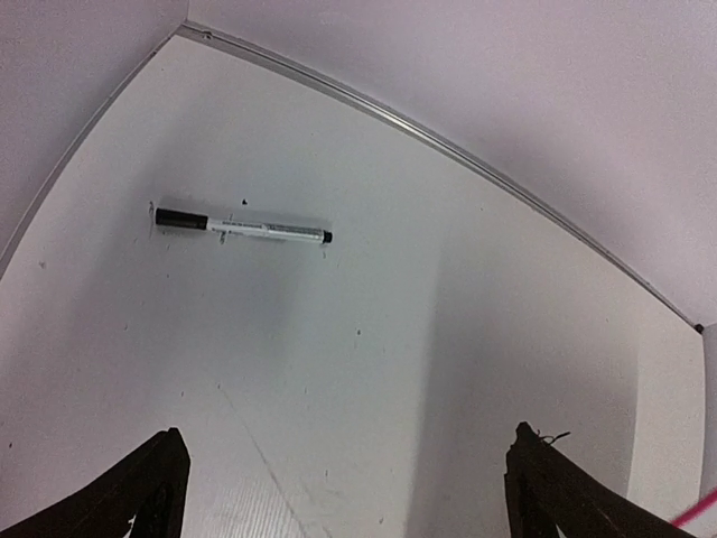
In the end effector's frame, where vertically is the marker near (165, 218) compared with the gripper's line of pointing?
0.3 centimetres up

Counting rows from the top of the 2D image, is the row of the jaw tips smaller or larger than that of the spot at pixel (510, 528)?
smaller

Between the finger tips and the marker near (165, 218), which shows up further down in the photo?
the finger tips

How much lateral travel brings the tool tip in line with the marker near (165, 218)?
14.1 centimetres left

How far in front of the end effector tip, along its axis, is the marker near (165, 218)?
19.2 centimetres

